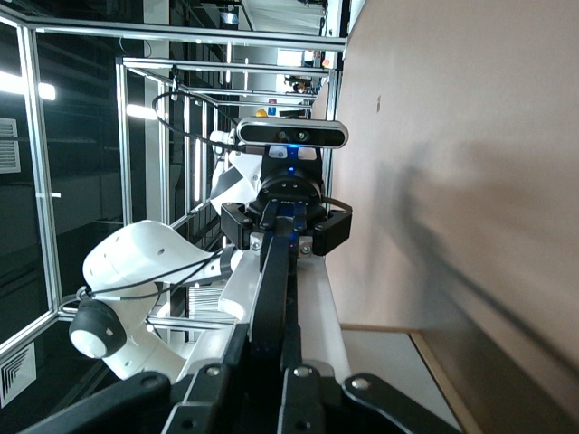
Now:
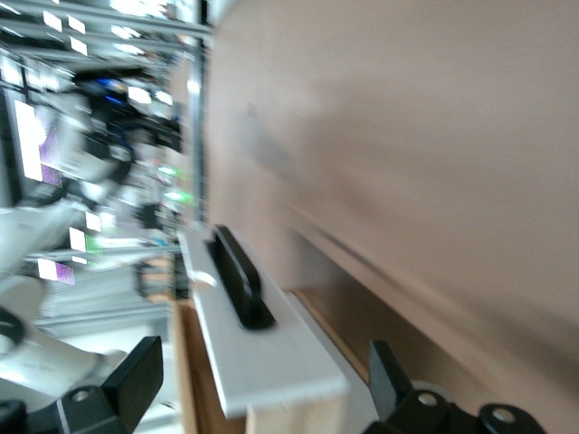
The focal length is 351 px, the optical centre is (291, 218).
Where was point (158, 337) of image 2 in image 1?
on the gripper
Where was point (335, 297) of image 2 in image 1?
[470, 349]
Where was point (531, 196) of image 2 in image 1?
out of view
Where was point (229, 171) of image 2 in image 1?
[349, 183]
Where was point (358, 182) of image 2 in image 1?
[531, 146]
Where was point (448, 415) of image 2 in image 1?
on the gripper
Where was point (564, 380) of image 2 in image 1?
out of view
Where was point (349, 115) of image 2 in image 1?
[518, 37]
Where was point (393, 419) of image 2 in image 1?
on the gripper
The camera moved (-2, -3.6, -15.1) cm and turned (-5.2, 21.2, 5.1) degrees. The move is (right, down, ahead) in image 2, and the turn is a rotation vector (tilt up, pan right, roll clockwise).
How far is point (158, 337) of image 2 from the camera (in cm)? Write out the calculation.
In image 1: it moves with the camera, so can't triangulate
Depth ≈ 14.9 cm
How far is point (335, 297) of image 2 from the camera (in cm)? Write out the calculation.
In image 1: (470, 349)
Lens distortion: small
Corrected for the turn = (470, 349) rotated by (5.2, -21.2, -5.1) degrees = (332, 293)
Parallax in y = 293 − 297 = -4 px, too small to triangulate
Depth ≈ 47.3 cm
